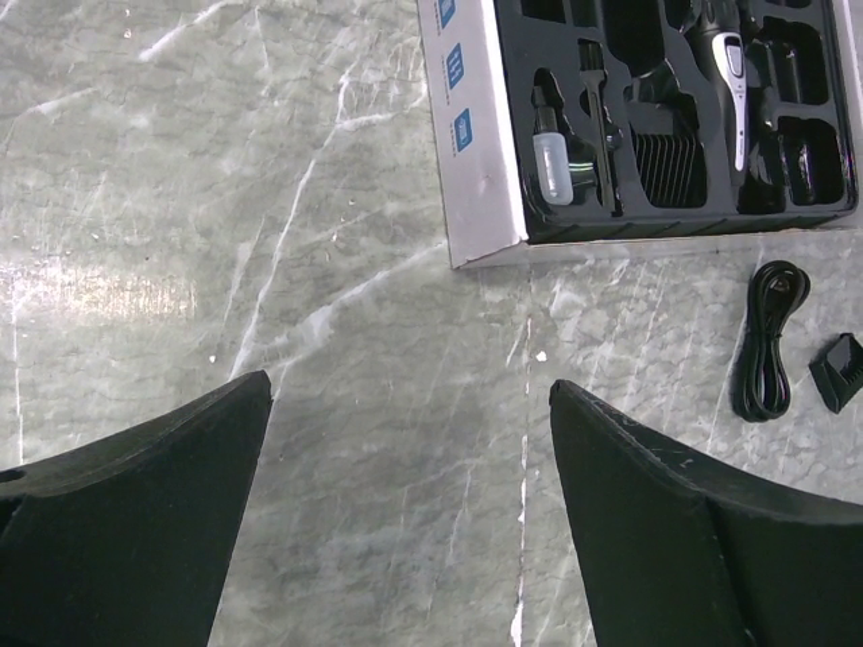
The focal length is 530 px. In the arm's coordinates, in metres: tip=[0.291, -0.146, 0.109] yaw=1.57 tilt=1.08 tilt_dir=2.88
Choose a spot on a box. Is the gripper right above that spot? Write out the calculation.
Box: at (480, 178)
Going straight down, the gripper lands at: (323, 392)
Error right in the image: about 0.054 m
Error up in the image: about 0.092 m
Image right, in the arm's axes = (cos(yaw), sin(yaw)) = (cos(1.57), sin(1.57)) = (0.001, 1.000)
Image up, in the arm's axes = (-sin(yaw), cos(yaw)) = (-1.000, 0.001)
Move = error right * image right + error up * image up = 0.054 * (0.001, 1.000) + 0.092 * (-1.000, 0.001) = (-0.092, 0.054) m
New position = tip + move = (0.291, -0.146) + (-0.092, 0.054) = (0.199, -0.092) m
Length of the move = sqrt((-0.092)^2 + 0.054^2) = 0.107 m
Lined up (within 0.02 m)? 0.107 >= 0.02, so no
